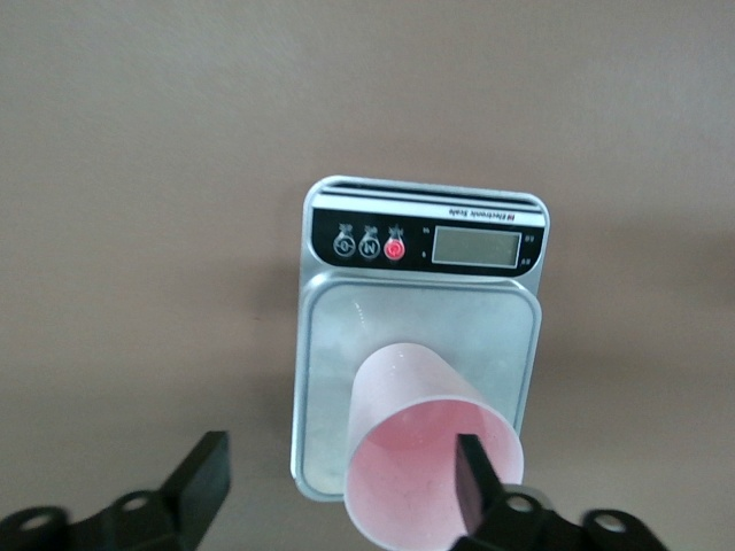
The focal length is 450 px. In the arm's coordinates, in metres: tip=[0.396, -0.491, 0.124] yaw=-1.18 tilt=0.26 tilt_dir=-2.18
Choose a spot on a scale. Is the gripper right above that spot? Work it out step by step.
Scale: pixel (427, 264)
Spot straight below the gripper: (329, 340)
Offset right in the picture ~ 0.059 m
Offset up in the picture ~ 0.040 m
Picture right, in the arm's axes = (cos(yaw), sin(yaw)) = (cos(-1.18), sin(-1.18)) = (0.381, -0.925)
Picture up, in the arm's axes = (-sin(yaw), cos(yaw)) = (0.925, 0.381)
Move = offset right * picture right + offset up * picture up = 0.059 * (0.381, -0.925) + 0.040 * (0.925, 0.381) = (0.059, -0.039) m
Goal = tip + move = (0.396, -0.491) + (0.059, -0.039) = (0.455, -0.530) m
Distance to move = sqrt(0.059**2 + (-0.039)**2) = 0.071 m
Lined up (within 0.02 m)? 0.071 >= 0.02, so no
